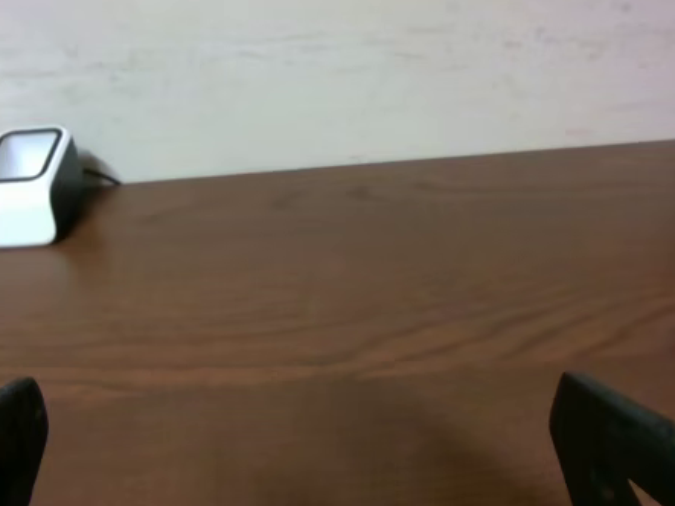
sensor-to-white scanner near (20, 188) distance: 447 millimeters
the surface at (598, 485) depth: 88 millimeters
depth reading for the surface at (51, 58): 510 millimeters
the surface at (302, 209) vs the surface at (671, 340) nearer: the surface at (671, 340)
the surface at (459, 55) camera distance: 568 millimeters
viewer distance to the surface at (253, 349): 345 millimeters
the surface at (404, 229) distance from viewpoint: 479 millimeters
